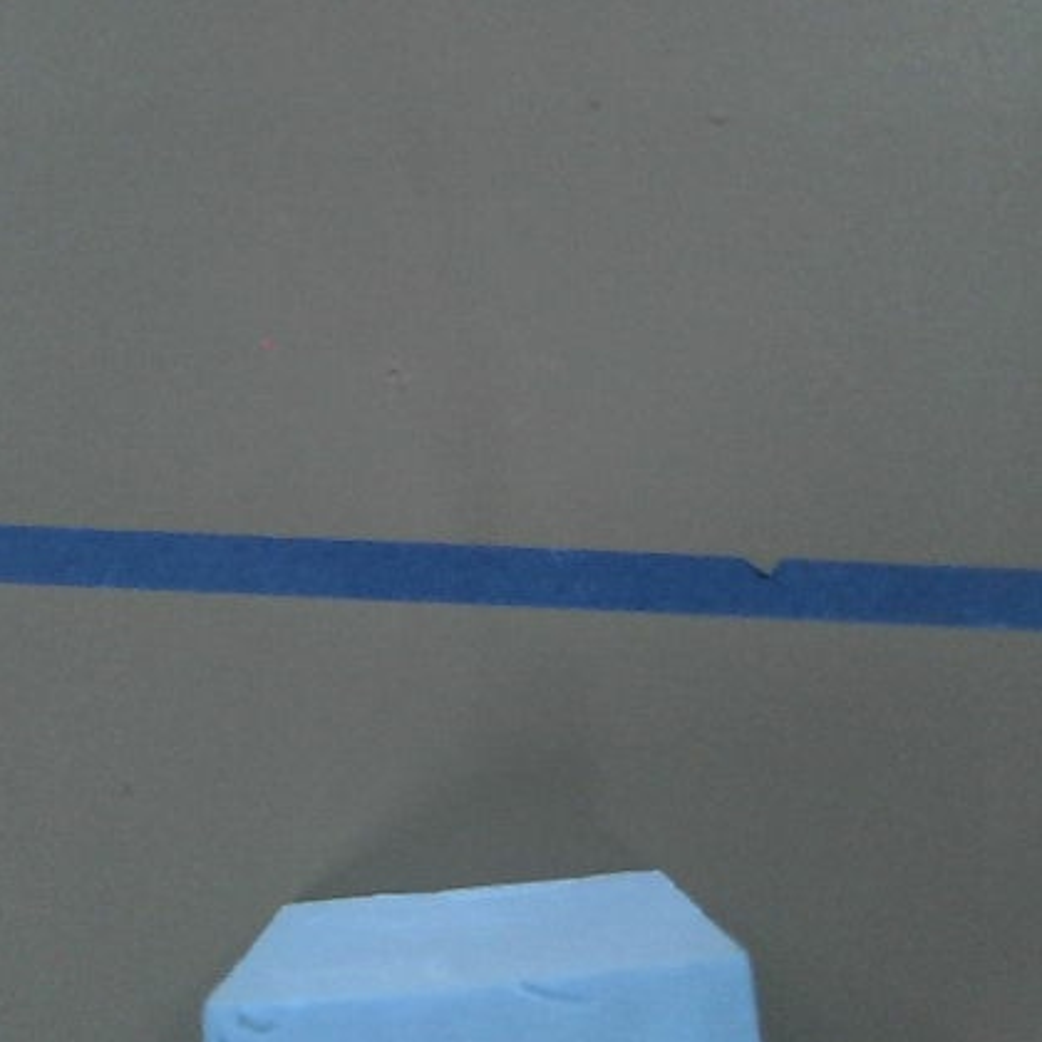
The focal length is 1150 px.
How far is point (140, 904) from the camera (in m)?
0.191
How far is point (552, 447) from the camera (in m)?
0.195
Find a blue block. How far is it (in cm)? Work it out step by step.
Location: (569, 1008)
Edge pixels: (204, 1008), (752, 1008)
Size in the image = 752 − 204 = 548 px
Real size ≈ 6.2 cm
Depth = focal length × real size / size in the image = 1150 × 6.2 / 548 = 13.0 cm
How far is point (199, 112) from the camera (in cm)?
20.4
